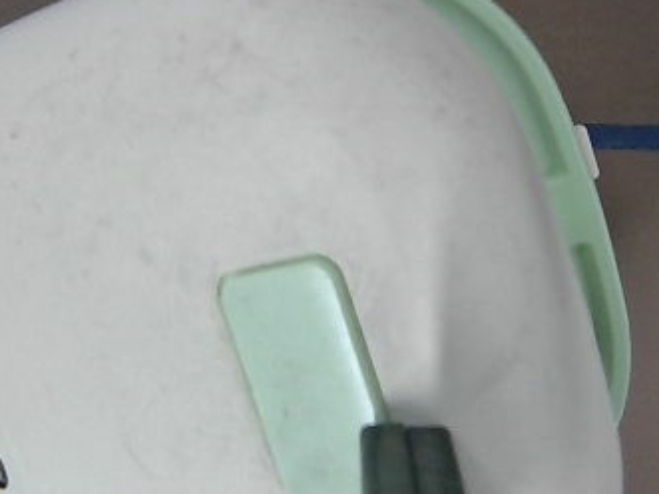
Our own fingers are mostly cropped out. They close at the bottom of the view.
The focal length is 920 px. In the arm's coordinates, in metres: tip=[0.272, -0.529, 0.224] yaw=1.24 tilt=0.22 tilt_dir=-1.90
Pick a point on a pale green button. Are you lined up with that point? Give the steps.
Pale green button: pixel (305, 371)
Where the gripper would land: (486, 237)
Gap right in the picture ≈ -0.024 m
Gap up in the picture ≈ 0.012 m, after correcting for the viewing angle (in raw pixels, the point is below the landing spot)
Picture right, in the arm's axes = (cos(yaw), sin(yaw)) = (cos(1.24), sin(1.24)) = (0.325, 0.946)
Picture up, in the arm's axes = (-sin(yaw), cos(yaw)) = (-0.946, 0.325)
Move = gap right · picture right + gap up · picture up = -0.024 · (0.325, 0.946) + 0.012 · (-0.946, 0.325) = (-0.019, -0.019) m
New position = tip + move = (0.272, -0.529) + (-0.019, -0.019) = (0.253, -0.548) m
Length of the move = √((-0.019)² + (-0.019)²) = 0.027 m
Lined up (within 0.02 m)? 0.027 ≥ 0.02, so no
